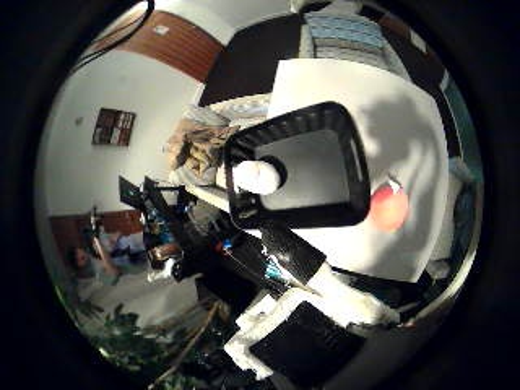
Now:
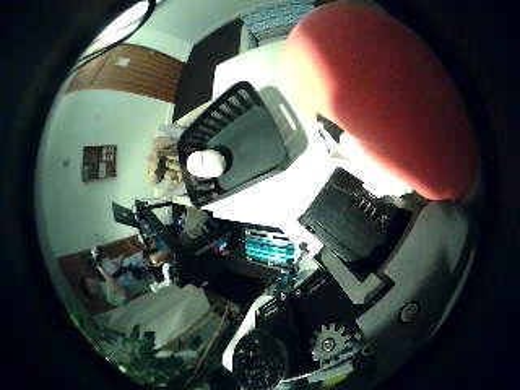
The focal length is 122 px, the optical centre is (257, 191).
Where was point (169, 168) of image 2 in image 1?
[193, 156]
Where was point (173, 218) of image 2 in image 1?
[179, 203]
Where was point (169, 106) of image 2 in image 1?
[199, 86]
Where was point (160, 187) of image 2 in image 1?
[177, 173]
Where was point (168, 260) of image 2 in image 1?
[173, 256]
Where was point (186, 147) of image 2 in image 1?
[236, 148]
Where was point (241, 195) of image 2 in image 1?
hidden
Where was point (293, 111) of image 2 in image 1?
[363, 153]
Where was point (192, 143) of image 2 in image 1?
[244, 146]
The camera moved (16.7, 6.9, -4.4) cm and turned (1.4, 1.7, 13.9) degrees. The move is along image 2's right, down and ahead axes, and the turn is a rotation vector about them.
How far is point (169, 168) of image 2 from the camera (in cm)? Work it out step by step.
Same point in image 1: (193, 156)
Lens distortion: too large to triangulate
Estimated depth ~ 85.3 cm
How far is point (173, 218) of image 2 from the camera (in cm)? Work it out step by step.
Same point in image 1: (179, 203)
Lens distortion: too large to triangulate
Estimated depth ~ 227.2 cm
